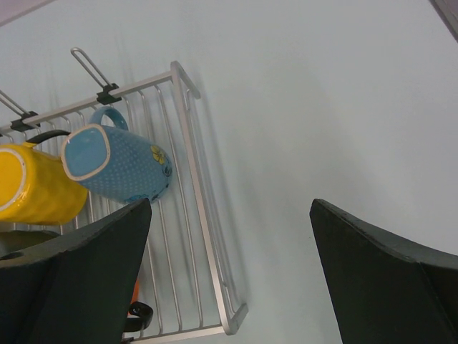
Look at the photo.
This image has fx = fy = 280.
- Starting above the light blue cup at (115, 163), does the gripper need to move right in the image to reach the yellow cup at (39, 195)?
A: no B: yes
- A
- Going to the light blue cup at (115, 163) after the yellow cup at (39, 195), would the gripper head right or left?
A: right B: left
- A
